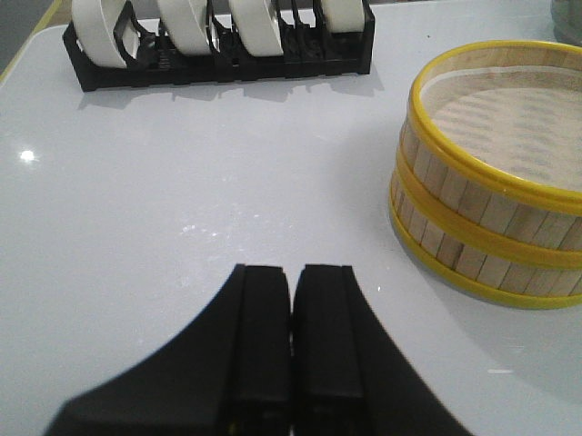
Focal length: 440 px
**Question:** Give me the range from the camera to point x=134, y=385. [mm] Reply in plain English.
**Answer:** Somewhere near 68 mm.

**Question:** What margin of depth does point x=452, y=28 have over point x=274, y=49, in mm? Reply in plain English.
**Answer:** 123 mm farther.

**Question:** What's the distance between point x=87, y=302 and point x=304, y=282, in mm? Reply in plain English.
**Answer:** Around 335 mm.

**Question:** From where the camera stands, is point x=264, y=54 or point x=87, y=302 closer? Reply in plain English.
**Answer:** Point x=87, y=302, it seems.

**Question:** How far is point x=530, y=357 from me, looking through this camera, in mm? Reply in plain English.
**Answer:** Maybe 342 mm.

